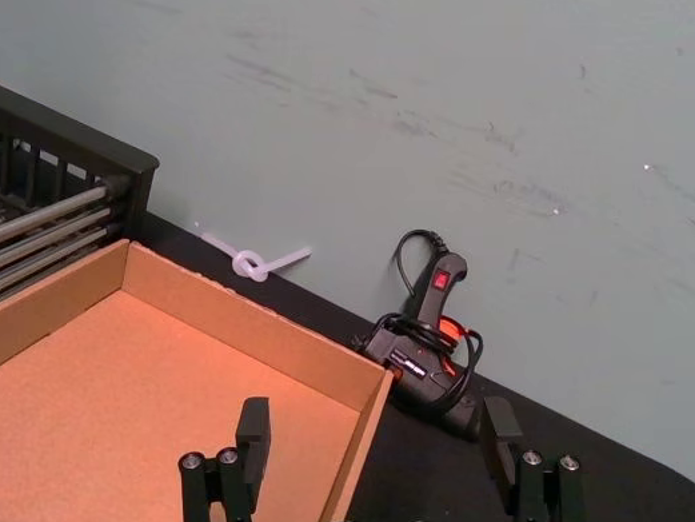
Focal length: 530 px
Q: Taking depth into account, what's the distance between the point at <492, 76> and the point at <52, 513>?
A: 0.343 m
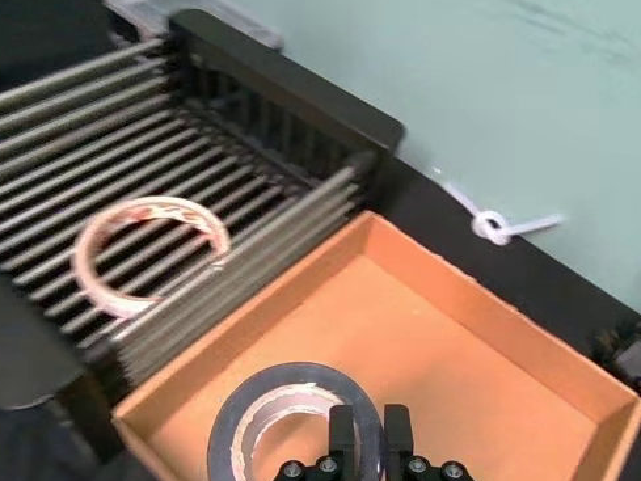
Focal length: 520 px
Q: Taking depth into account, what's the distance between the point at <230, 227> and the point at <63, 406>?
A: 0.188 m
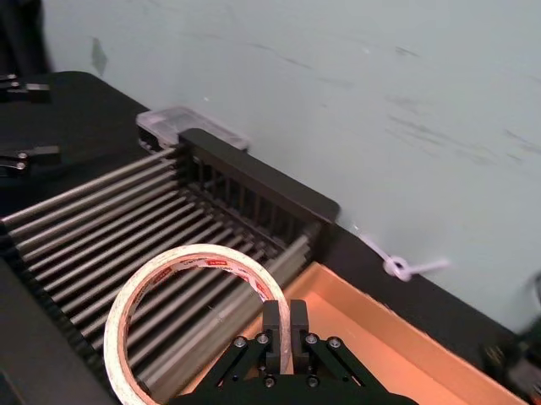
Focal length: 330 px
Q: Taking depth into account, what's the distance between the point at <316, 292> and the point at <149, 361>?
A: 0.167 m
